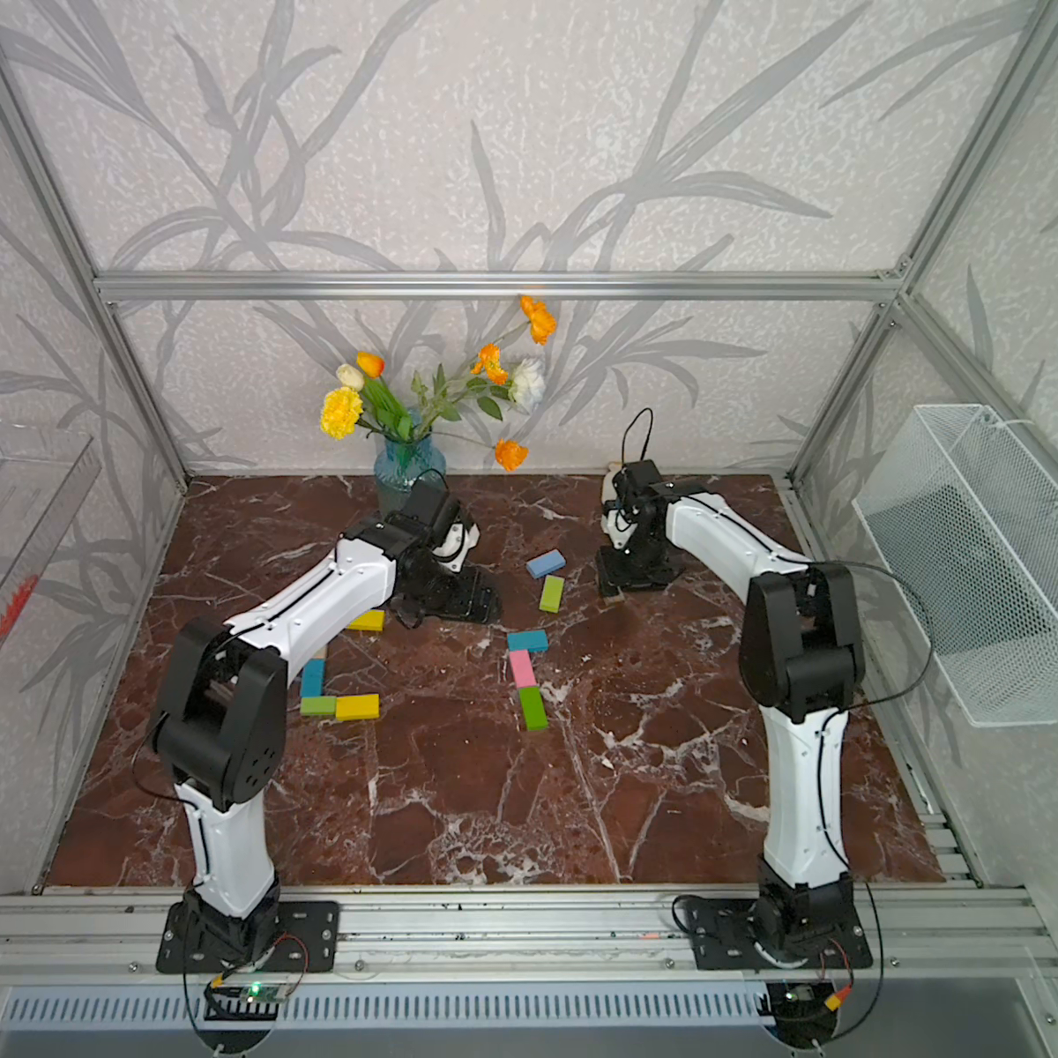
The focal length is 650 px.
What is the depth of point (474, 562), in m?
1.108
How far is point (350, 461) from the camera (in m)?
1.258
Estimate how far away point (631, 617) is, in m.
1.039
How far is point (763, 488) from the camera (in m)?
1.218
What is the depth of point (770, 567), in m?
0.618
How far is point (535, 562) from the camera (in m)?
1.099
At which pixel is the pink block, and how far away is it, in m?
(524, 672), 0.962 m
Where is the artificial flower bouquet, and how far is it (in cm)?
(365, 397), 100.9 cm
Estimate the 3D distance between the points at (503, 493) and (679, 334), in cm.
40.3
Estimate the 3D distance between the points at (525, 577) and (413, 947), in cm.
55.0
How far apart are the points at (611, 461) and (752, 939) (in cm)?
79.5
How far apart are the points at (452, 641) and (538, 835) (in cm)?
30.5
